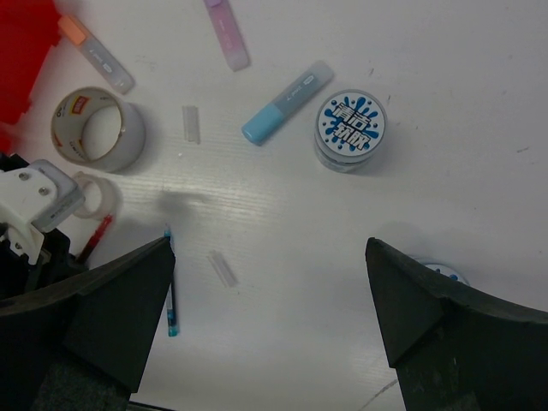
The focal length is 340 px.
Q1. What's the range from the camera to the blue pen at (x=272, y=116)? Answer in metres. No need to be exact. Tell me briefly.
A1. Relative to the camera, the blue pen at (x=272, y=116) sits at a depth of 0.36 m.

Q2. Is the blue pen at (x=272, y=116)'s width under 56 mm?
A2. yes

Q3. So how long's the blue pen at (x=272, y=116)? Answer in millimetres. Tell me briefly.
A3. The longest visible dimension of the blue pen at (x=272, y=116) is 120 mm.

